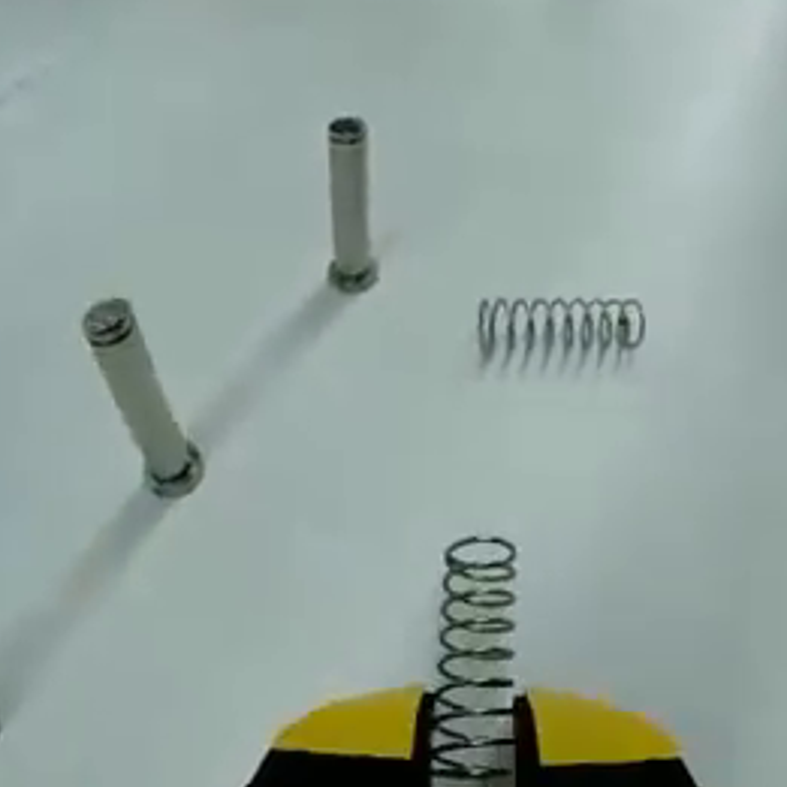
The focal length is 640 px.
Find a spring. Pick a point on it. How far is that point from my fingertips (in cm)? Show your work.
Where the fingertips would meet: pixel (501, 703), depth ≈ 11.6 cm
Spring: pixel (471, 734), depth ≈ 12.7 cm
Forward = object depth - fingertip depth = 12.7 - 11.6 = 1.1 cm
Right of the fingertips ≈ -0.6 cm
Down from the fingertips ≈ 1.3 cm
Total distance = √(forward² + right² + down²) = √(1.1² + (-0.6)² + 1.3²) = 1.8 cm
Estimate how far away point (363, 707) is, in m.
0.098
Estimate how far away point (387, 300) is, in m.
0.210
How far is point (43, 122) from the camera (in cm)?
28.6
